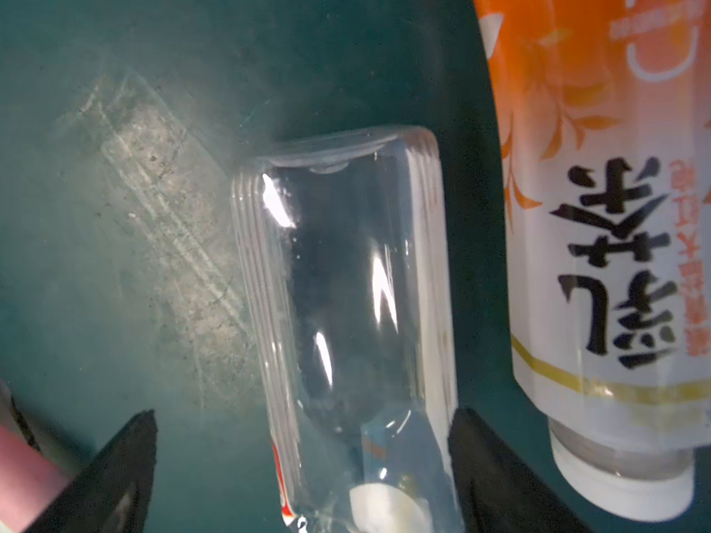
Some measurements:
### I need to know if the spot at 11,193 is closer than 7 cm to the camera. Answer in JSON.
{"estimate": false}

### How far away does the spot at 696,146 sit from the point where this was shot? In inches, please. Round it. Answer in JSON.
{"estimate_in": 4}

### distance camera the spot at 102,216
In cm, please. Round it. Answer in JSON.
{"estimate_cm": 15}

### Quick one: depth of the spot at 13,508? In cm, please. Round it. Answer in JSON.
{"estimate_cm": 16}

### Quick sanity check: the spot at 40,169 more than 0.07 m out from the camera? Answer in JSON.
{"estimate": true}

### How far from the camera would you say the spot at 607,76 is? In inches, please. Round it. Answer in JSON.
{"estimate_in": 4}

